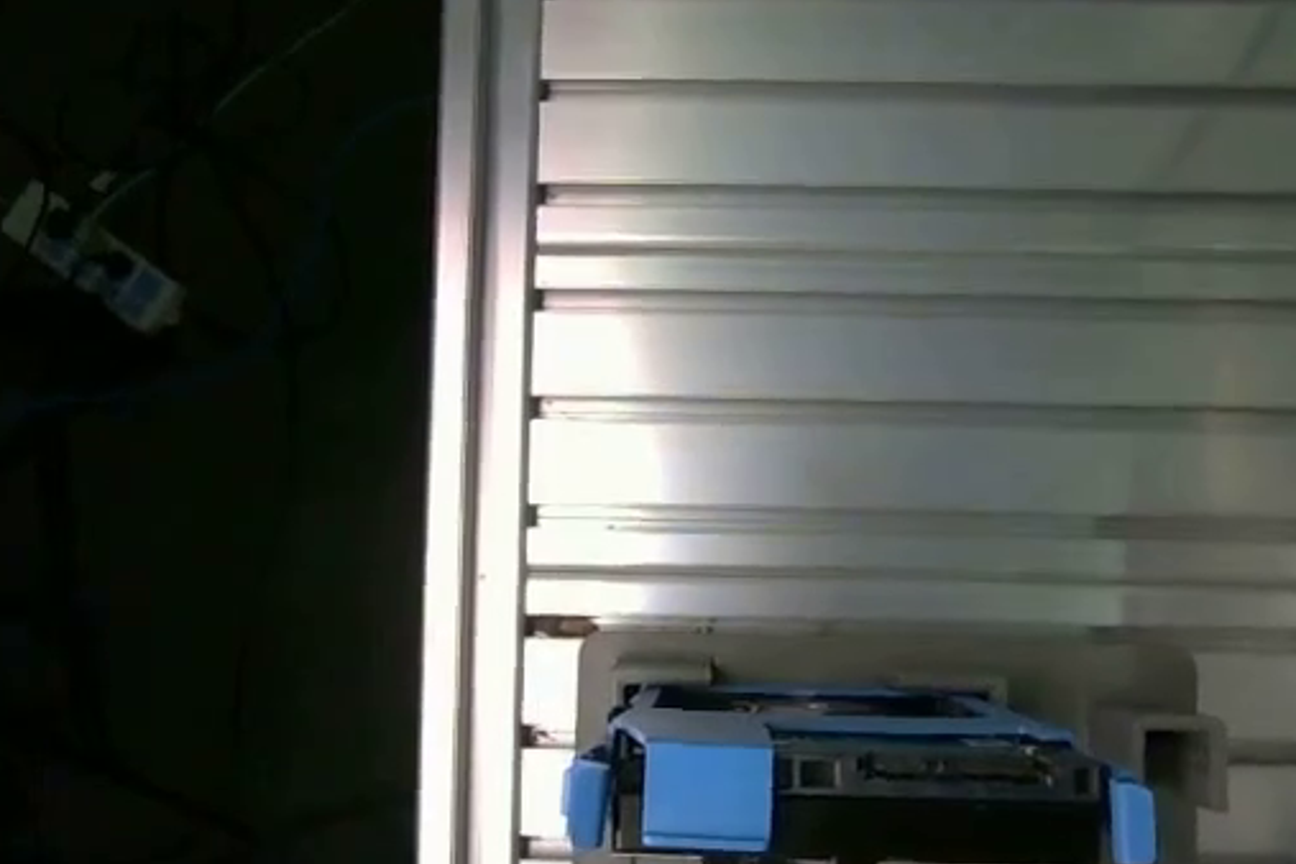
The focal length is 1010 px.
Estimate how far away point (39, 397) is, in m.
1.194
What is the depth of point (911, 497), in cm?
36.3
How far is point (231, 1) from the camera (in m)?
1.219
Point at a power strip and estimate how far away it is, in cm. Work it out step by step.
Pixel: (72, 246)
Edges: (13, 203), (178, 320)
Span in the image = √((178 − 13)² + (320 − 203)²) = 202 px
True span ≈ 24.2 cm
Distance = focal length × true span ÷ span in the image = 1010 × 24.2 ÷ 202 = 121.0 cm
